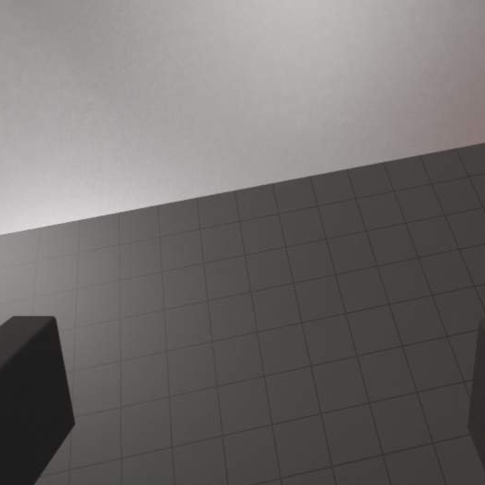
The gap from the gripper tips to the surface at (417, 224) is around 22.4 cm.
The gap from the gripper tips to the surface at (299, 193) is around 23.2 cm.
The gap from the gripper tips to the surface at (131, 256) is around 22.9 cm.
